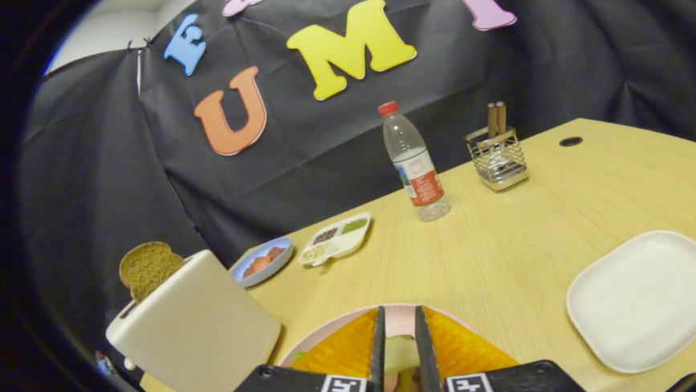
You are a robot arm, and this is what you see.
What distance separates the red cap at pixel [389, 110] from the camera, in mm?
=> Roughly 389 millimetres from the viewpoint.
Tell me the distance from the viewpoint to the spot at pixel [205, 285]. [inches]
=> Estimated at 9.6 inches.
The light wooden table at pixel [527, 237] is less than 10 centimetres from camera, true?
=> No
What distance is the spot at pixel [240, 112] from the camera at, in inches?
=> It's 33.0 inches away.
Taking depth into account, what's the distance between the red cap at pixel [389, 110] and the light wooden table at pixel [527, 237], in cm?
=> Close to 29.5 centimetres.
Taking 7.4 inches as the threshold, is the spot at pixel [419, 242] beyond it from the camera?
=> Yes
